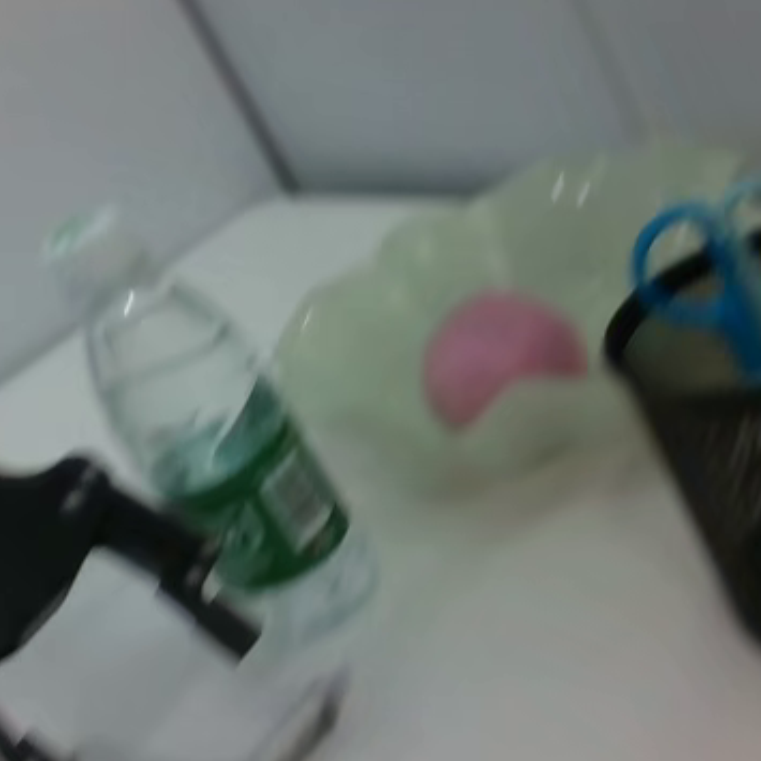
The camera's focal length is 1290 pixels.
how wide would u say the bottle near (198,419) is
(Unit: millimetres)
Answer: 54mm
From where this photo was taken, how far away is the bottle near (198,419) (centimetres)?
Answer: 44.2cm
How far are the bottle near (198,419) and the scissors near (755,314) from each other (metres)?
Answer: 0.183m
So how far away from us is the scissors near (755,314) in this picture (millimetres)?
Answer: 345mm
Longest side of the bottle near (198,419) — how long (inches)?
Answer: 7.1in
